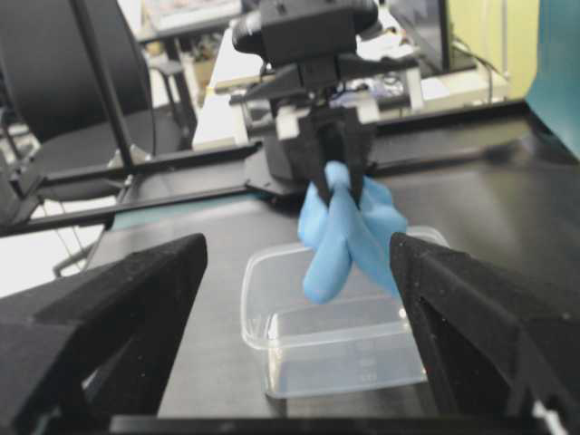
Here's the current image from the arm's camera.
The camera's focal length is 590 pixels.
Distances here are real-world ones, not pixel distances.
Distance, the spot at pixel (374,62) to the spot at pixel (161,312)? Answer: about 333 mm
From this vantage point, how far off is the spot at pixel (245,292)? Answer: about 498 mm
What depth would a depth sensor at the camera report for the blue towel @ (344,238)? Answer: about 392 mm
